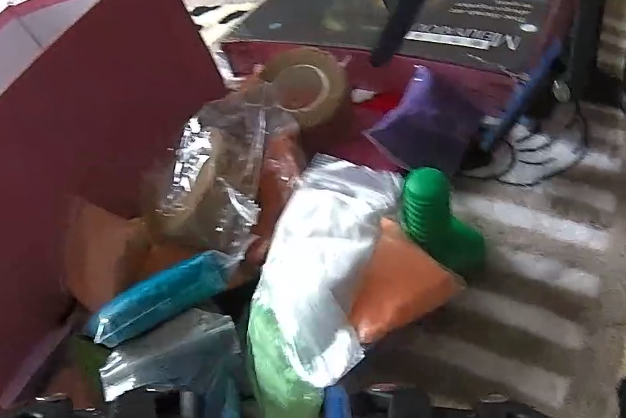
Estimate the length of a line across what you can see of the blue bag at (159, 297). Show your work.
Actual size ≈ 1.6 cm
Edges: (149, 276), (170, 319)
Size in the image = √((170 - 149)² + (319 - 276)²) = 48 px
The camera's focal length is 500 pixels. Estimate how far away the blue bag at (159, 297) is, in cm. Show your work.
Distance = focal length × actual size / size in the image = 500 × 1.6 / 48 = 16.7 cm
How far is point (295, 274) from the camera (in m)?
0.15
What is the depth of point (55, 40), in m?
0.21
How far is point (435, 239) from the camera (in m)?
0.18
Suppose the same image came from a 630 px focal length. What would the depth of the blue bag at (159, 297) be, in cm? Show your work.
Distance = focal length × actual size / size in the image = 630 × 1.6 / 48 = 21.0 cm
